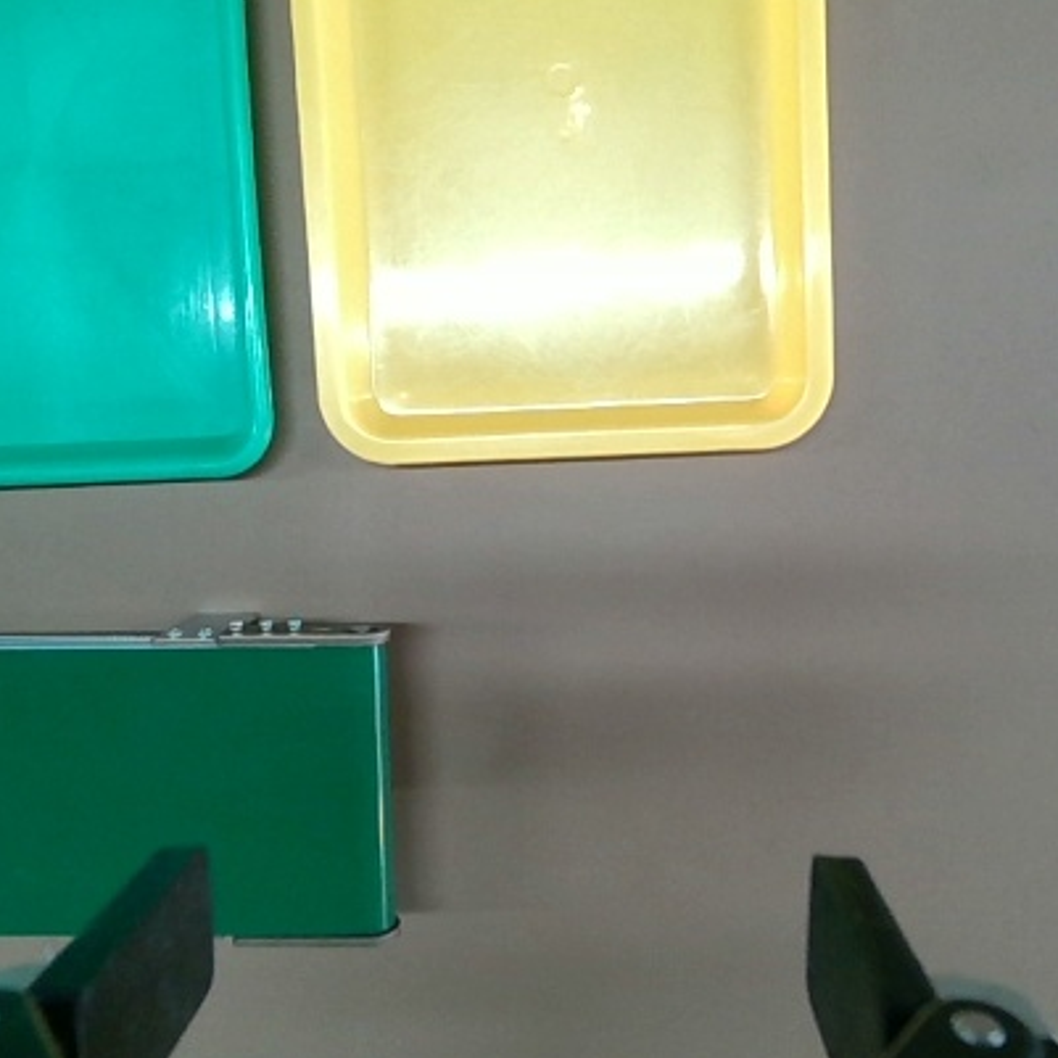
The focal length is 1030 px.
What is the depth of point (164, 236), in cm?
54.1
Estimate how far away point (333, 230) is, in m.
0.52
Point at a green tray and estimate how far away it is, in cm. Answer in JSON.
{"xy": [3, 54], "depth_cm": 53.4}
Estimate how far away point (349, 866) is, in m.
0.51
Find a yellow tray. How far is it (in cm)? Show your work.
Position in the image: (565, 67)
Opposite edges: (303, 168), (825, 155)
Apparent span = √((825 − 303)² + (168 − 155)²) = 522 px
Physical span ≈ 26.4 cm
Distance = focal length × physical span / apparent span = 1030 × 26.4 / 522 = 52.1 cm
